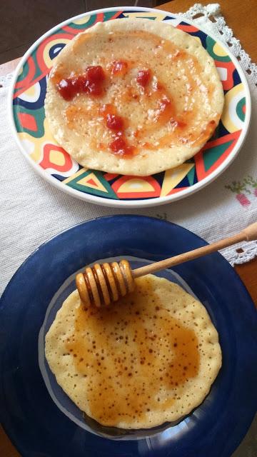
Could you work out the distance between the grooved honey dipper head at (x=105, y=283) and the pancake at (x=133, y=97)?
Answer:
19.0 centimetres.
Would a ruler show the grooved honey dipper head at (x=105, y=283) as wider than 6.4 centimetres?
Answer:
No.
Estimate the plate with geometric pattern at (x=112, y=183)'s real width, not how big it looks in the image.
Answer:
19.9 centimetres.
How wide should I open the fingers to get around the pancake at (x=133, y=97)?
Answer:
15.5 centimetres.
